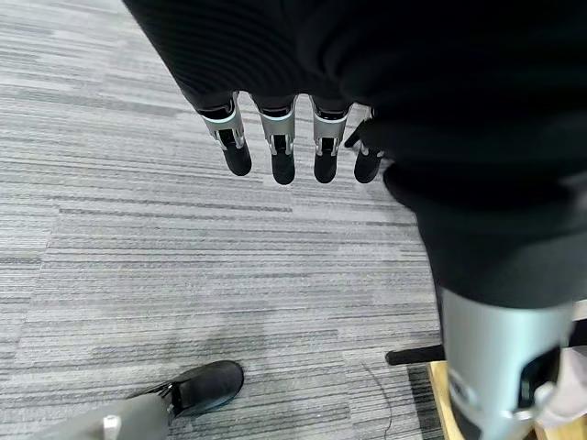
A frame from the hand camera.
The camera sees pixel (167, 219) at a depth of 0.59 m.
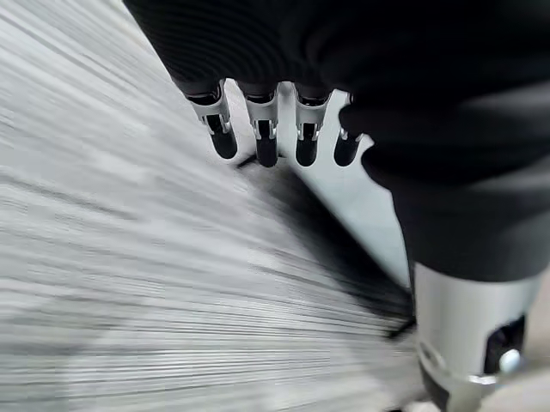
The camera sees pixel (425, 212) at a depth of 0.06 m.
